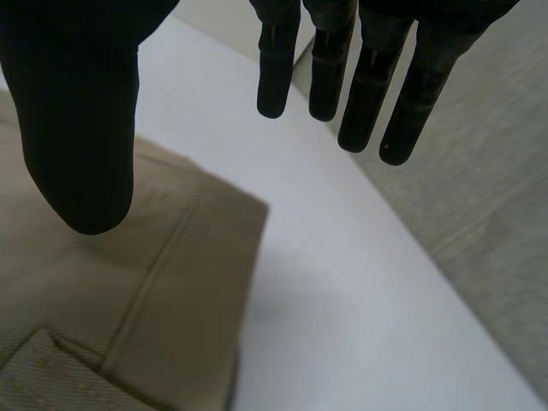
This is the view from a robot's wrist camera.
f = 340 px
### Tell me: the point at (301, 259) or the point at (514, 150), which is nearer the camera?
the point at (301, 259)

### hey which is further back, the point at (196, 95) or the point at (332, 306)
the point at (196, 95)

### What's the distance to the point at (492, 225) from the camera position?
49.5 centimetres

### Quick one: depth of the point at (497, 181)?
49.9 centimetres

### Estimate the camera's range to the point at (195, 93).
43.9 centimetres

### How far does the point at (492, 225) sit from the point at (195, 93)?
46.5 centimetres

